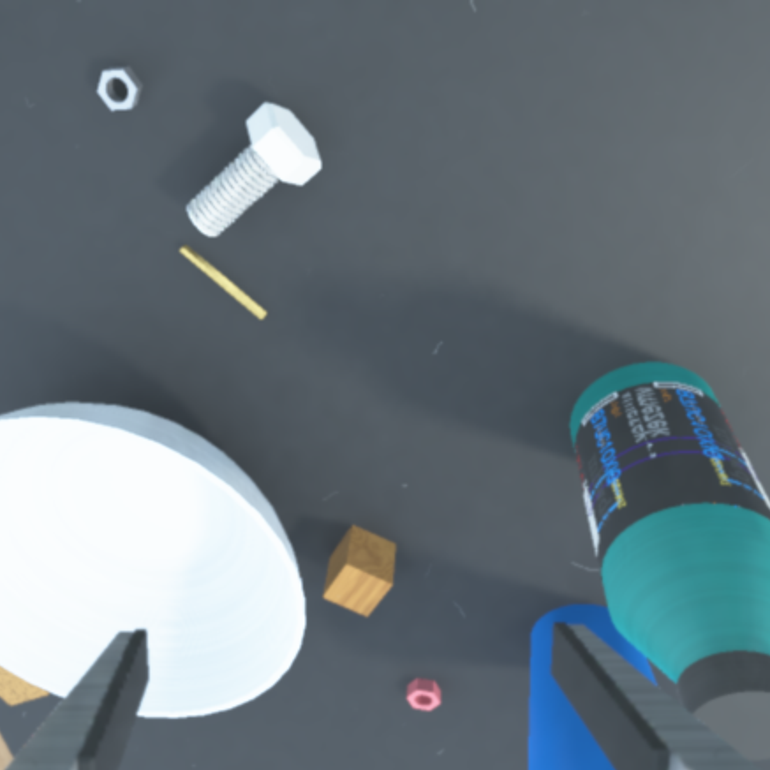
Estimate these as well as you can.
**Question:** Is the bolt @ <258, 168> to your left, gripper-wise? (Y/N)
**Answer:** Y

**Question:** Compute the lateral displacement of the block @ <360, 571> from the center of the fingertips. [metres] Roughly is fine.
**Answer:** right by 0.02 m

**Question:** To point my fingers straight at the bolt @ <258, 168>, up or down in my image?
**Answer:** up

**Question:** sideways + vertical offset from gripper axis to the driver bit @ <222, 281>
[metres] Roughly is fine.
**Answer:** left by 0.04 m, up by 0.07 m

**Question:** Is the fingertip distance to the bowl @ <106, 554> shorter than 0.1 m? (Y/N)
**Answer:** N

**Question:** I'm trying to aim at the spot at <652, 451> — tell me the sideways and up/down shift. [metres] Roughly is fine.
**Answer:** right by 0.11 m, up by 0.01 m

